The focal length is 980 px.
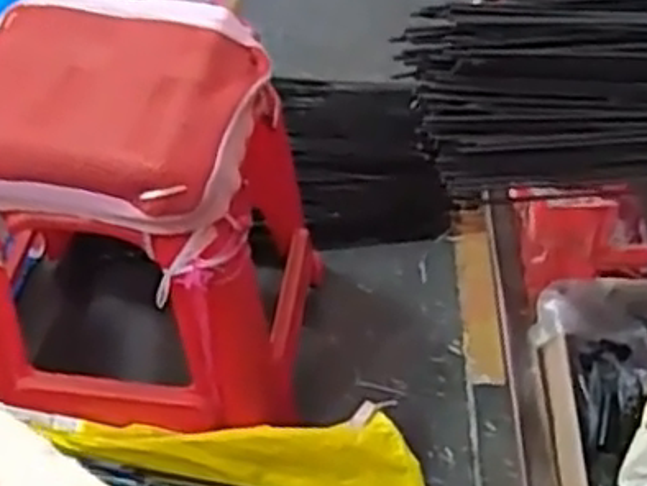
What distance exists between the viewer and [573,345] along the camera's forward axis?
3.564ft

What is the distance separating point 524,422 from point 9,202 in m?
0.600

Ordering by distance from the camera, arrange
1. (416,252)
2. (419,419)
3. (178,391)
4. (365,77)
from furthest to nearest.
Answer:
(365,77) > (416,252) > (419,419) > (178,391)

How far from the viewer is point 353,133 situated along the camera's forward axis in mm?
1525

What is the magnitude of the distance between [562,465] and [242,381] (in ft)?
1.219

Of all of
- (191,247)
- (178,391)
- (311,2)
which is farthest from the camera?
(311,2)

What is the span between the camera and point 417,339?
1.350 m

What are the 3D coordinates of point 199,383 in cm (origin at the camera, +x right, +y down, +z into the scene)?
(-13.8, 15.8, 111.3)

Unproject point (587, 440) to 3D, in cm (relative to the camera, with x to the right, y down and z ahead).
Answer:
(27.9, 21.0, 102.3)

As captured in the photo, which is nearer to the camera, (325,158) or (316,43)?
(325,158)

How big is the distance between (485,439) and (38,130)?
0.674m

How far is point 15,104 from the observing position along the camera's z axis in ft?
3.248

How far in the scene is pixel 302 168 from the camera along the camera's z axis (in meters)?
1.489

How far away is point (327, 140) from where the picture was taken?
152.1 cm

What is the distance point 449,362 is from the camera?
1.322 meters

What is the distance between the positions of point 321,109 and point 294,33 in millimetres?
269

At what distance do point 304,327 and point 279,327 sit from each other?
2.89 inches

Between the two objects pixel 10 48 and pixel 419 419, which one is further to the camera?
pixel 419 419

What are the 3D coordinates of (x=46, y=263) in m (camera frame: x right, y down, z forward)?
(-0.390, 0.029, 1.414)

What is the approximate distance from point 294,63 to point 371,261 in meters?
0.451

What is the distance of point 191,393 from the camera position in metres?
1.133

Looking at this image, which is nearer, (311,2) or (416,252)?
(416,252)

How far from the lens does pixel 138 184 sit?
0.920m
